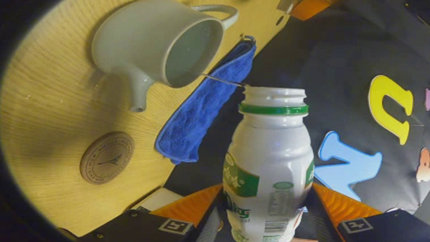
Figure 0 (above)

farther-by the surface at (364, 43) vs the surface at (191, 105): 8.6 cm
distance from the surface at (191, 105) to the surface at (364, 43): 67.2 cm
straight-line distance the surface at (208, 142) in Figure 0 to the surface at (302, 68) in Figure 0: 39.9 cm
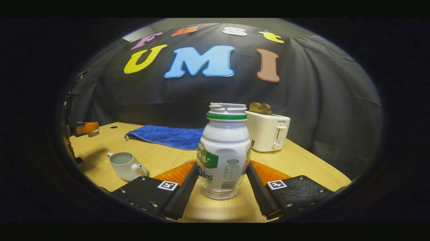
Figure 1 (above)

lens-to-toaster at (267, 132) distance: 28.2 cm
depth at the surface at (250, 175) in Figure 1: 10.9 cm
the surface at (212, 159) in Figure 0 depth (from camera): 45.9 cm
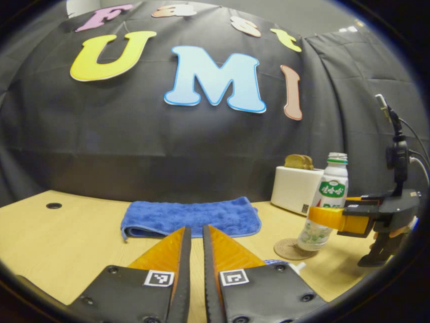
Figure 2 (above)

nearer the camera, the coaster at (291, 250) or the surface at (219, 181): The coaster at (291, 250)
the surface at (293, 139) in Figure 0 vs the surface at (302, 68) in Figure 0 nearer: The surface at (293, 139) in Figure 0
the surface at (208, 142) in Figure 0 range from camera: 47.0 cm
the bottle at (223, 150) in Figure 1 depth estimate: 9.4 cm
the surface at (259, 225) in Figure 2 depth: 40.6 cm
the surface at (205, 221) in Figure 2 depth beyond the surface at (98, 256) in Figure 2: 21.1 cm
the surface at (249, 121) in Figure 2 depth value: 61.0 cm
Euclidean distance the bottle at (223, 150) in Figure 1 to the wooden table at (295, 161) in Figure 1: 31.9 cm
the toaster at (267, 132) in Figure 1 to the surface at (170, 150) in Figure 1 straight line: 30.6 cm
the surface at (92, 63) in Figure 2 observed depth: 37.3 cm
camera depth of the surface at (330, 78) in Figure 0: 45.1 cm
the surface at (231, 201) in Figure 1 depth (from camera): 12.5 cm
